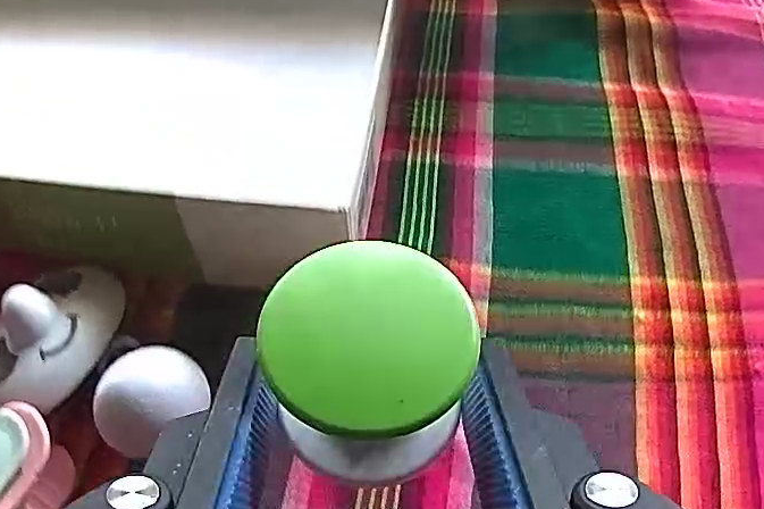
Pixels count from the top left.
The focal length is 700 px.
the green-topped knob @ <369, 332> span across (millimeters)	32
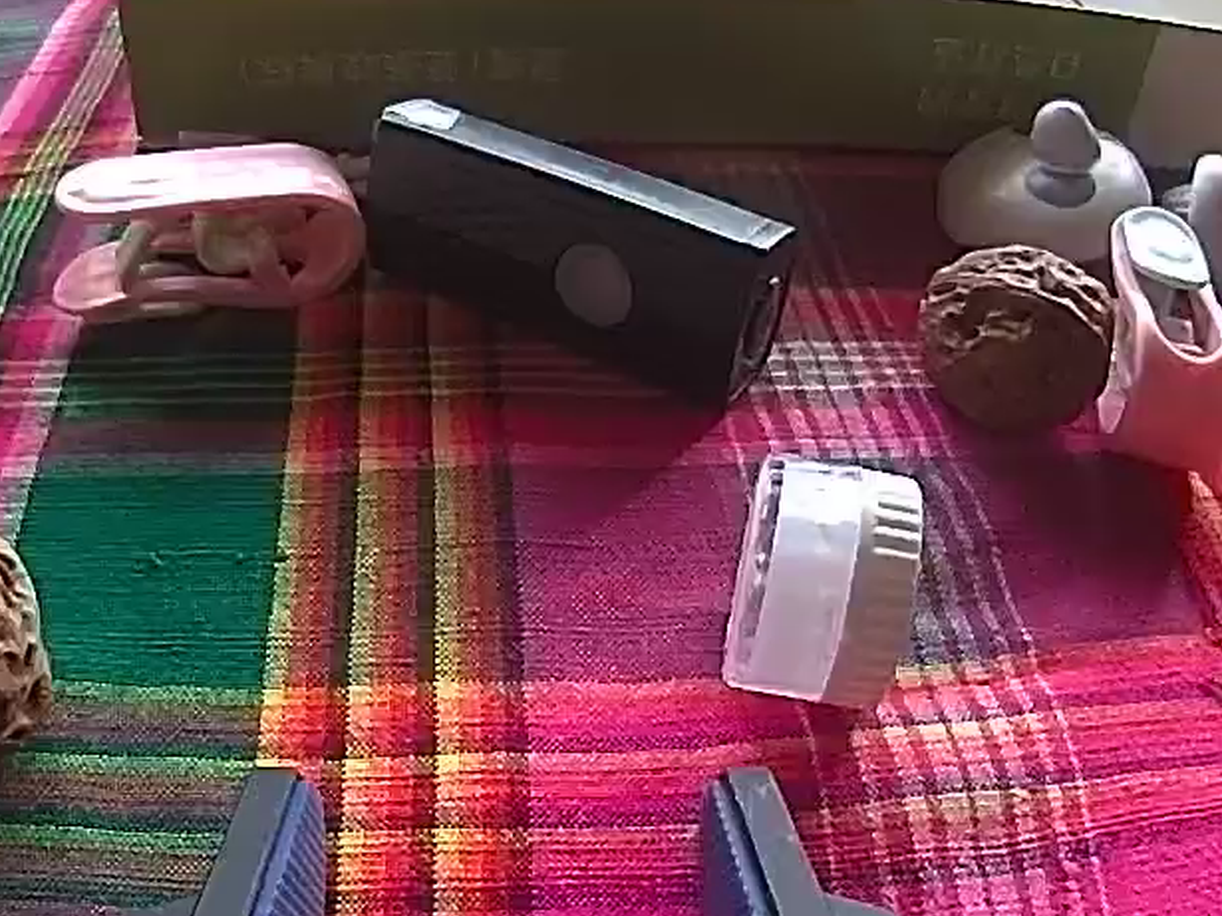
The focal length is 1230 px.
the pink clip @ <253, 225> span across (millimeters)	25
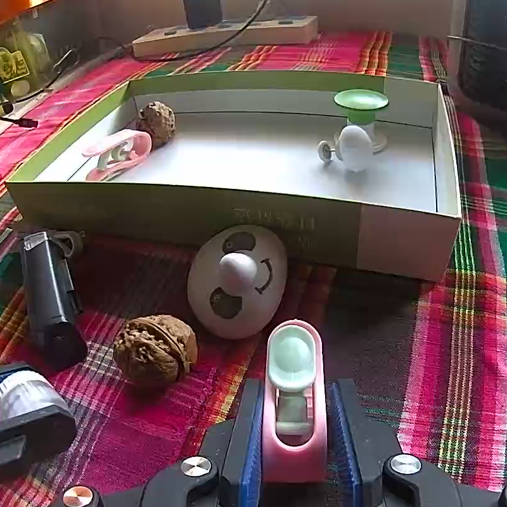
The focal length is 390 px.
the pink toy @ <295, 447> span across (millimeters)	17
